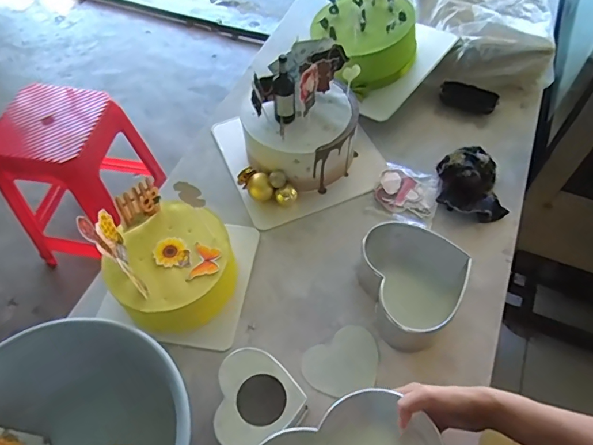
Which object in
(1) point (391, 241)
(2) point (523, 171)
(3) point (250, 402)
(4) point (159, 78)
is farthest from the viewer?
(4) point (159, 78)

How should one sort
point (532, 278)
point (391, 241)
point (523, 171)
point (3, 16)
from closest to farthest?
point (391, 241) → point (523, 171) → point (532, 278) → point (3, 16)

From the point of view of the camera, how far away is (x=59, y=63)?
80.27 inches

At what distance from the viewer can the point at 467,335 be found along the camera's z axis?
64.3 cm

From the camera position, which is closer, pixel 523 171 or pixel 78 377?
pixel 78 377

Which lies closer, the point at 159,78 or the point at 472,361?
the point at 472,361

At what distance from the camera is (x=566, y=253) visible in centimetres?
96.1

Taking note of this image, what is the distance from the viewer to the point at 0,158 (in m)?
1.11

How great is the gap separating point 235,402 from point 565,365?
3.610ft

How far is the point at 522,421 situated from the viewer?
0.42m

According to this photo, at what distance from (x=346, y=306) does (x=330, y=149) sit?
247 mm

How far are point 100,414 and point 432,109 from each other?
0.76 meters

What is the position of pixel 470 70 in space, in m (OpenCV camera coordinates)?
(0.335, -0.293, 0.874)

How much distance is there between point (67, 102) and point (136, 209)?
711 mm

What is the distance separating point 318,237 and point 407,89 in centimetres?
35.6

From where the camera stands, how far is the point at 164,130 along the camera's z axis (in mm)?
1783

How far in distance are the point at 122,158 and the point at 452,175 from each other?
118.5 centimetres

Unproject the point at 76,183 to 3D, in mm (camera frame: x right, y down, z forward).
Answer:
(-548, -98, 1132)

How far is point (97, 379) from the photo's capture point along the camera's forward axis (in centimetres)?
59.6

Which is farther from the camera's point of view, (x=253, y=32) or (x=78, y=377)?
(x=253, y=32)

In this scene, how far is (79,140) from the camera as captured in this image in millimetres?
1115

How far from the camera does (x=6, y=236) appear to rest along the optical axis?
5.164 feet

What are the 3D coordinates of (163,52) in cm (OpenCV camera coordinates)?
(-59.0, -75.5, 202.0)
